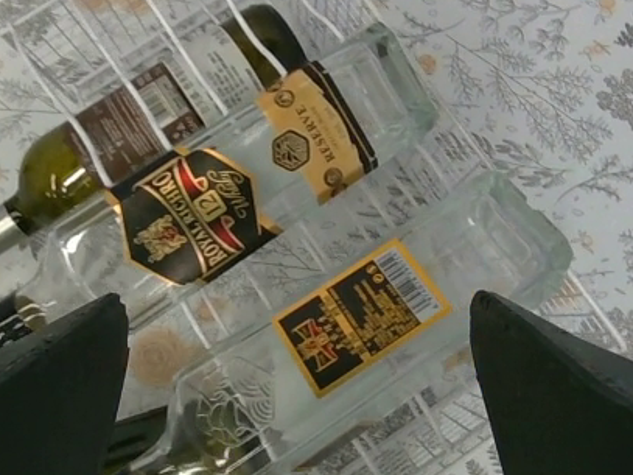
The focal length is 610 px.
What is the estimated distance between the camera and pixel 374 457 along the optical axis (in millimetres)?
466

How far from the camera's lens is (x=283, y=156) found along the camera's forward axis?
0.957 ft

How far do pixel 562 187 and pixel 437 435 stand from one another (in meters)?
0.22

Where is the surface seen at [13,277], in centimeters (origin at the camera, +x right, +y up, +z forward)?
(-24.4, -3.3, 48.3)

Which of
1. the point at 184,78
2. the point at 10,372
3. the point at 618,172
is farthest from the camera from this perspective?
the point at 618,172

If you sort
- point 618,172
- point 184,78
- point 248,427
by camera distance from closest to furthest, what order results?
point 248,427 < point 184,78 < point 618,172

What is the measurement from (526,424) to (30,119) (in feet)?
1.62

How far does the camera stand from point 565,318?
0.48 metres

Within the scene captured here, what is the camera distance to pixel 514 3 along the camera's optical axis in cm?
51.5

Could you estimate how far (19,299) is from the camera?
11.83 inches

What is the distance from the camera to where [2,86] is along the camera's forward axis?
1.653 feet

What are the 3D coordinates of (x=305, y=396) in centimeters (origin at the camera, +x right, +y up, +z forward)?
(-0.5, -7.1, 27.3)

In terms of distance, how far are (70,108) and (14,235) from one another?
0.14 metres

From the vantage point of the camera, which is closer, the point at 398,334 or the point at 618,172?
the point at 398,334

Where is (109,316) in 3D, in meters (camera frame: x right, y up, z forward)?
(-0.046, -0.018, 0.134)

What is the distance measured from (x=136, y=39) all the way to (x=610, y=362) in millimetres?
494

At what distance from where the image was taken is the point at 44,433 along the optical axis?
10.0 centimetres

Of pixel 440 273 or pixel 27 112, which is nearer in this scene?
pixel 440 273

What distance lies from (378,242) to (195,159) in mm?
97

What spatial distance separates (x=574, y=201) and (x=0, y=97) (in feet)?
1.58

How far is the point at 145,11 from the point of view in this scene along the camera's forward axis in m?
0.51

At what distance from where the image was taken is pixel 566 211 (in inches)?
19.36

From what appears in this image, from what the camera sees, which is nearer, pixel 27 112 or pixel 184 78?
pixel 184 78
